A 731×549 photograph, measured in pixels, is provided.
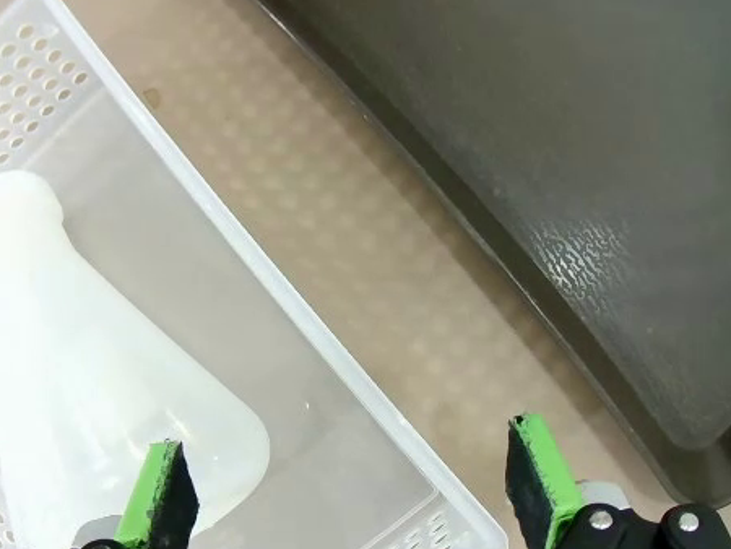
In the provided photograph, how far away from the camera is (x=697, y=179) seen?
240 millimetres

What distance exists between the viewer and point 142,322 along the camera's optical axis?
205 mm

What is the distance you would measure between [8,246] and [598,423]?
10.20 inches

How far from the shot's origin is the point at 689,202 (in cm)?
24.0

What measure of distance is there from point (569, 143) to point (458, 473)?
0.150 metres

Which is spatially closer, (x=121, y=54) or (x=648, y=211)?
(x=648, y=211)

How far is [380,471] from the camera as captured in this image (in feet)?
0.791

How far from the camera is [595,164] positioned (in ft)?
0.803

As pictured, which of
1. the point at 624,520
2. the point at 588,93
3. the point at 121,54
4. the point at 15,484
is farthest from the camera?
the point at 121,54

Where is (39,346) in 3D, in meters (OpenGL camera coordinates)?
(-0.118, -0.026, -0.190)

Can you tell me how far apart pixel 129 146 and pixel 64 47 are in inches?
2.33

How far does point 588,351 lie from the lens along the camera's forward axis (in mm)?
223

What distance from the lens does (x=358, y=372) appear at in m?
0.174

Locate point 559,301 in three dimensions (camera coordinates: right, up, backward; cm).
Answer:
(8.0, -1.1, -23.5)

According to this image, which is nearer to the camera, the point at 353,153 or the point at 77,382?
the point at 77,382

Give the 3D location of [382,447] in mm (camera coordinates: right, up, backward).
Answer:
(8, -73, -242)

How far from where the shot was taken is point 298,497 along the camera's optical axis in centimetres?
24.2

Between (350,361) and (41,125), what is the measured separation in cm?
21.0

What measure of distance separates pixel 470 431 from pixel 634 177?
132 mm

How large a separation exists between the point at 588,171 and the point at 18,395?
0.247 meters

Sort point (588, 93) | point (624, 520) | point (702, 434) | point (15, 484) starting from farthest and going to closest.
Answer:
point (588, 93), point (702, 434), point (15, 484), point (624, 520)

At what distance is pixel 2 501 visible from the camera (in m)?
0.246

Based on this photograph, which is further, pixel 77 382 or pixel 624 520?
pixel 77 382
